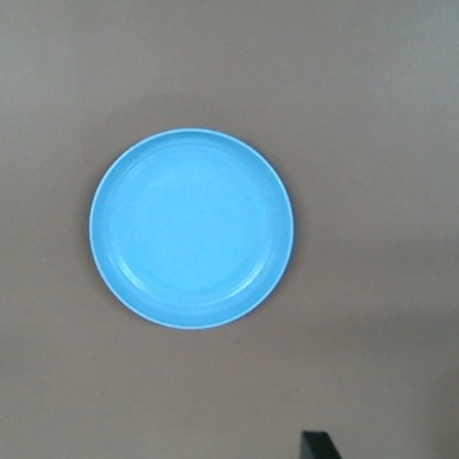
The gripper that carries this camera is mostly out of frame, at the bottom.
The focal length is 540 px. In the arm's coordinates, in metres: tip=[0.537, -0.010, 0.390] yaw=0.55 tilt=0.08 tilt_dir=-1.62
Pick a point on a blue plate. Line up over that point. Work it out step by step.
Blue plate: pixel (193, 214)
Spot straight below the gripper: (185, 236)
Gap right in the image ~ 0.008 m
Gap up in the image ~ 0.023 m
Image right, in the arm's axes = (cos(yaw), sin(yaw)) = (cos(0.55), sin(0.55)) = (0.853, 0.523)
Image up, in the arm's axes = (-sin(yaw), cos(yaw)) = (-0.523, 0.853)
Move = gap right * image right + gap up * image up = 0.008 * (0.853, 0.523) + 0.023 * (-0.523, 0.853) = (-0.005, 0.024) m
New position = tip + move = (0.537, -0.010) + (-0.005, 0.024) = (0.532, 0.014) m
Distance to move = sqrt((-0.005)**2 + 0.024**2) = 0.025 m
Already lined up (within 0.02 m)? 0.025 >= 0.02, so no
